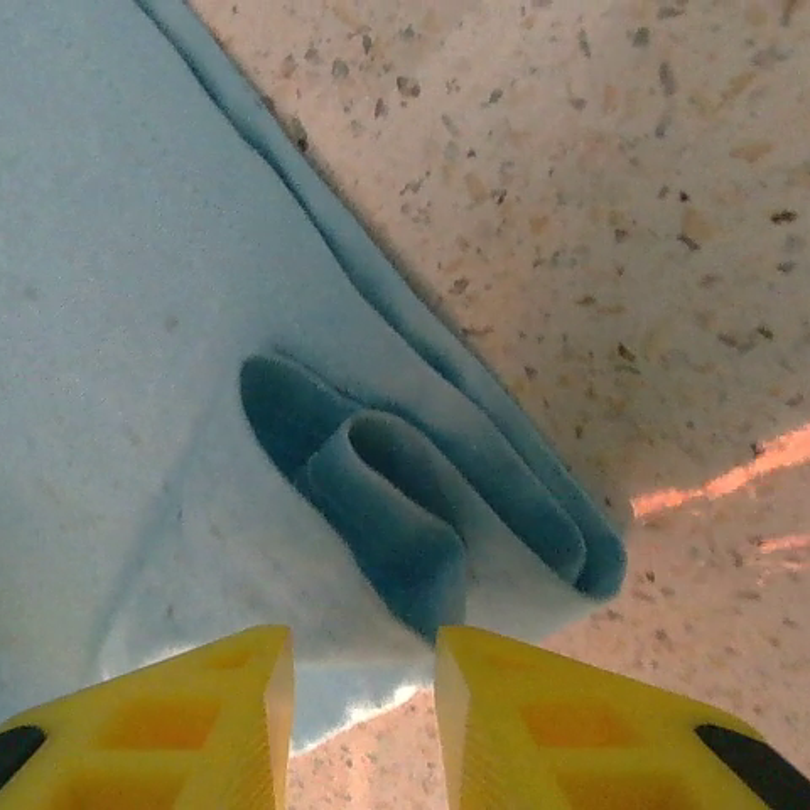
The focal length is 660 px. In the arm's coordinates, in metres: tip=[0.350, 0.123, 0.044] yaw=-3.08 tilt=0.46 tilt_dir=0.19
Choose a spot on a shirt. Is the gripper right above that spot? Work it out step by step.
Shirt: at (368, 491)
Going straight down, the gripper lands at: (412, 573)
Offset right in the image ≈ -0.010 m
Offset up in the image ≈ 0.011 m
Image right, in the arm's axes = (cos(yaw), sin(yaw)) = (cos(-3.08), sin(-3.08)) = (-0.998, -0.062)
Image up, in the arm's axes = (-sin(yaw), cos(yaw)) = (0.062, -0.998)
Move = offset right × image right + offset up × image up = -0.010 × (-0.998, -0.062) + 0.011 × (0.062, -0.998) = (0.011, -0.010) m
New position = tip + move = (0.350, 0.123) + (0.011, -0.010) = (0.361, 0.113) m
Distance to move = √(0.011² + (-0.010)²) = 0.015 m
Lined up (within 0.02 m)? 0.015 < 0.02, so yes
